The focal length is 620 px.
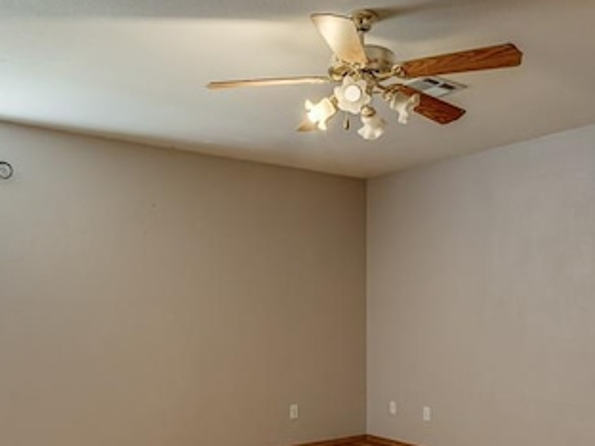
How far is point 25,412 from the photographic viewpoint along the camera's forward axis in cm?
408

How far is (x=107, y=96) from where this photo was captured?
3.72 m

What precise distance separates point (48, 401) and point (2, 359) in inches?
16.6

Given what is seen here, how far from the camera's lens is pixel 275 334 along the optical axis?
5320mm

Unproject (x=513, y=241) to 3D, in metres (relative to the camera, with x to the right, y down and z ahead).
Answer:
(1.64, 0.15, 4.70)

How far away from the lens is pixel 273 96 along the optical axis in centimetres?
368

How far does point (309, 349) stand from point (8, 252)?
2619 mm

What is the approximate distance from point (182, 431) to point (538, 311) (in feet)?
9.36

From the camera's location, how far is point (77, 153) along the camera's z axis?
452 centimetres

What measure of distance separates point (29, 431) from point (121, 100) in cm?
229

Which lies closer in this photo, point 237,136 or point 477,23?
point 477,23

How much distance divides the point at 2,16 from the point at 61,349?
237cm

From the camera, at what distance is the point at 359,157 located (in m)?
5.18

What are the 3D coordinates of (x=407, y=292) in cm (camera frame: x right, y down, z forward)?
(98, 64, 551)

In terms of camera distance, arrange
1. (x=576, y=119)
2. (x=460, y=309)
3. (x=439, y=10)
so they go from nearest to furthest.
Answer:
(x=439, y=10), (x=576, y=119), (x=460, y=309)

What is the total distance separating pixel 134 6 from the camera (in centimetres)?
264

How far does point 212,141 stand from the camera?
4.70 metres

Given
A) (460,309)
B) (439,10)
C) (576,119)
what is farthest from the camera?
(460,309)

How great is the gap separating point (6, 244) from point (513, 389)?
148 inches

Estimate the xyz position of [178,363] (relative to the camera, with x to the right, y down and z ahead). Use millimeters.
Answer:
(-934, 1108, 4776)

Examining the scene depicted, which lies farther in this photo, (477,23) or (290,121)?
(290,121)

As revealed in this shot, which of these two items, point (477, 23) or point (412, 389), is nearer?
point (477, 23)

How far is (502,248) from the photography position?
477 cm
